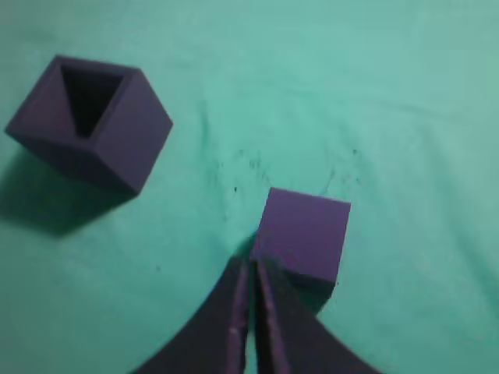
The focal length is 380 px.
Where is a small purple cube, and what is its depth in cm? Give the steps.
Position in the image: (302, 233)
Edges: (256, 240), (339, 258)
Size in the image = sqrt((339 - 256)**2 + (258 - 240)**2) = 85 px
Actual size ~ 5.2 cm
Distance from the camera = focal length * actual size / size in the image = 380 * 5.2 / 85 = 23.2 cm
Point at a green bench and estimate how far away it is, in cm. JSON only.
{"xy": [405, 93], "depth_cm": 34.6}
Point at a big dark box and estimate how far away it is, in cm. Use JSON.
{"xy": [90, 121], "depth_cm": 34.7}
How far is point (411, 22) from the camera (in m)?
0.386
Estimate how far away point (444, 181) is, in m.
0.303
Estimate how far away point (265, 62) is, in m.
0.387
